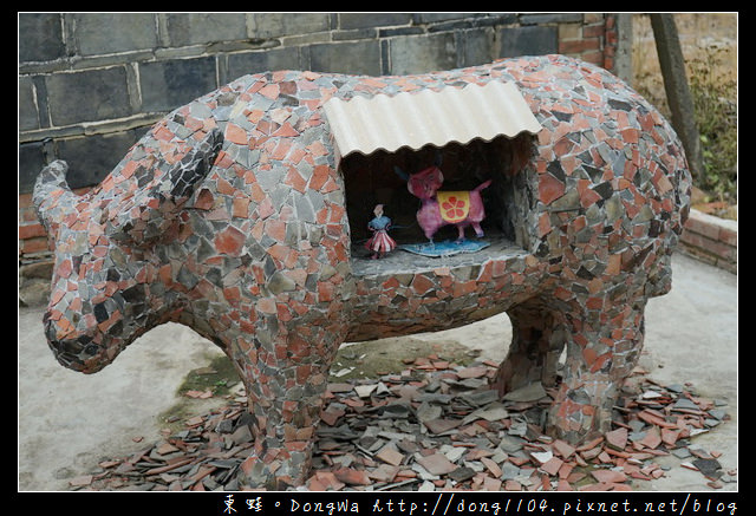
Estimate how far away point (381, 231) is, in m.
4.328
